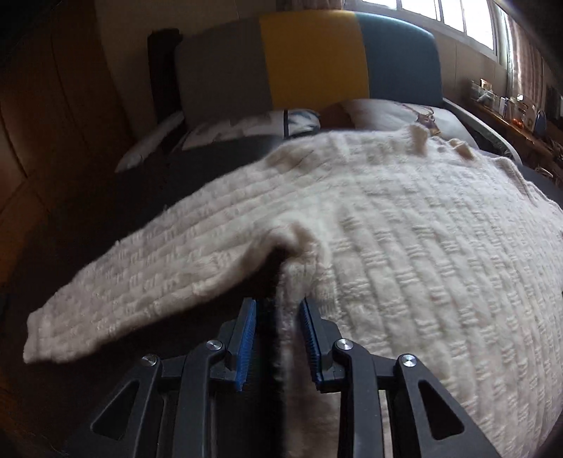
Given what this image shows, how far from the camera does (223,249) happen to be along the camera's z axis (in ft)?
0.478

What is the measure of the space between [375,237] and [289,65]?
0.818 meters

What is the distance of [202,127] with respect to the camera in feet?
2.206

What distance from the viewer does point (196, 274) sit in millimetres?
135

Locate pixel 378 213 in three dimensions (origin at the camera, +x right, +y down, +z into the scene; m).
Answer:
(0.075, -0.022, 0.147)

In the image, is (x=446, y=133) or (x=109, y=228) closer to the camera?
(x=109, y=228)

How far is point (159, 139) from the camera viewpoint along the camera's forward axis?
617mm

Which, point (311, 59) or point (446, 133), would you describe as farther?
point (311, 59)

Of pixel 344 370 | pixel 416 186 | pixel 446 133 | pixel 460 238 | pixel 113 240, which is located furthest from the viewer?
pixel 446 133

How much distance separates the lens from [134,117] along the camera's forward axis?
94.9cm

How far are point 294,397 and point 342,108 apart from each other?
34.20 inches

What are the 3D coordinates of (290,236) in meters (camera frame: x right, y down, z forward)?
(0.007, -0.004, 0.125)

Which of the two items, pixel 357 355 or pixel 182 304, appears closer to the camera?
pixel 357 355

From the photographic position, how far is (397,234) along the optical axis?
132mm

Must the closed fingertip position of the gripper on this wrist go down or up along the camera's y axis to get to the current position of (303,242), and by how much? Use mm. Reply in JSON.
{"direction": "up", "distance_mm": 36}

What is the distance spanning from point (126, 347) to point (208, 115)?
901mm

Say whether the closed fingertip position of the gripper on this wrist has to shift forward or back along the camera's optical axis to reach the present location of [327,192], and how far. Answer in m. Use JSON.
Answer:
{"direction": "forward", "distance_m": 0.038}

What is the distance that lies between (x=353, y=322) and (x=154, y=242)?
6.36 inches

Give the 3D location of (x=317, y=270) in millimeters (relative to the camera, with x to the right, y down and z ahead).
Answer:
(22, 15, 117)

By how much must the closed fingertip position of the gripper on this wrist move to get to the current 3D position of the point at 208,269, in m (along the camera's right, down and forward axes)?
(-0.045, -0.018, 0.006)

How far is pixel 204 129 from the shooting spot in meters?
0.646

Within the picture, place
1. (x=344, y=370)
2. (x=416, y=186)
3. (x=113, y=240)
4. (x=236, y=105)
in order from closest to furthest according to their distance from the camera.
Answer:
1. (x=344, y=370)
2. (x=416, y=186)
3. (x=113, y=240)
4. (x=236, y=105)

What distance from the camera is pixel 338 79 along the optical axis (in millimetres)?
625

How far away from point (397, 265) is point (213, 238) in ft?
0.413

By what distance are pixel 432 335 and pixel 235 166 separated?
0.961 ft

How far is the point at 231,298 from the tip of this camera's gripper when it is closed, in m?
0.030

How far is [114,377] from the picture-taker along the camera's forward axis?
4.53 inches
